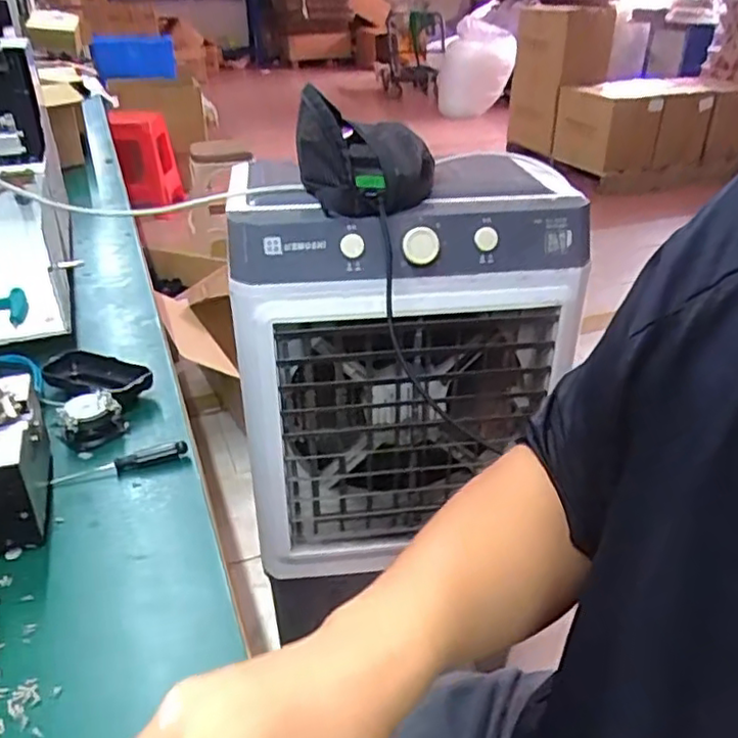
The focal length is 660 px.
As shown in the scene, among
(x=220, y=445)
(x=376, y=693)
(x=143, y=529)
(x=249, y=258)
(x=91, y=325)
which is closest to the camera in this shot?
(x=376, y=693)

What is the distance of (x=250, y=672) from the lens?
295 millimetres

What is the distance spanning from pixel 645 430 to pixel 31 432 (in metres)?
0.428

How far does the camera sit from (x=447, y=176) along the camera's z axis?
79.9 cm

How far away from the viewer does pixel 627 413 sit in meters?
0.336

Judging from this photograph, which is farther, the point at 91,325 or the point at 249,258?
the point at 91,325

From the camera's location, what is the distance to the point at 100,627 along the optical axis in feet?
1.400

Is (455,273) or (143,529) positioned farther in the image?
(455,273)

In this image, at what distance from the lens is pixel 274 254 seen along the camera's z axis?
69.9cm

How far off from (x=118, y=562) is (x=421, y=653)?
0.257 metres

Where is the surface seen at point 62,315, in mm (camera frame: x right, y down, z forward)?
(-339, -60, 726)

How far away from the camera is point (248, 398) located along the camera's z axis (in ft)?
2.672

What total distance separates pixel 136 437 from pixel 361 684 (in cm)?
37.0

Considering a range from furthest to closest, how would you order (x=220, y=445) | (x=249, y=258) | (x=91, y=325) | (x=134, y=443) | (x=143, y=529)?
(x=220, y=445) → (x=91, y=325) → (x=249, y=258) → (x=134, y=443) → (x=143, y=529)

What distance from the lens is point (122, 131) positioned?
2.581 meters

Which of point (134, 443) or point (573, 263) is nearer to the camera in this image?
point (134, 443)

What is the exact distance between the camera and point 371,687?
0.299 metres

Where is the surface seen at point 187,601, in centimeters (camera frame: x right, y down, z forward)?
(-12.4, 15.9, 44.9)

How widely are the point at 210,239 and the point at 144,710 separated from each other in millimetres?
2623

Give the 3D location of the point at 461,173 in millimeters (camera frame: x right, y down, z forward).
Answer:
(115, -243, 815)

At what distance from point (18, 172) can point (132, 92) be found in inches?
80.09

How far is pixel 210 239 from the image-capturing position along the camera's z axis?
2832mm

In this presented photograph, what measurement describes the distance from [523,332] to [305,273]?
10.67 inches
